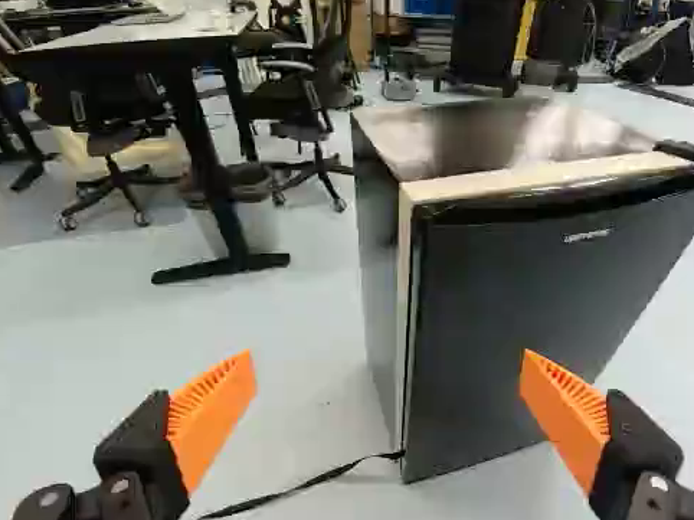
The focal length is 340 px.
From where this photo was taken, how far away is the floor at (101, 356)? Roughly is fine.
1.3 meters.
How far is the spot at (59, 199) from where the picture was taken? Roughly is fine.
2.3 meters.
What distance separates the spot at (402, 173) from the floor at (101, 356)? Roughly is fine.
1.3 meters.
Distance from camera: which is greater, the spot at (496, 332) or the spot at (526, 45)?
The spot at (526, 45).
what is distance of the spot at (402, 173) to the camera
Roughly is fine.
0.5 meters.
How far is the spot at (526, 45) away from the spot at (496, 332)? Roughly is fine.
4.9 meters.
Tell me the distance from the viewpoint to the spot at (252, 208). Roughly is fine.
1.5 meters.
Seen from the camera, which is farther off, the spot at (483, 383) or the spot at (490, 13)?
The spot at (490, 13).
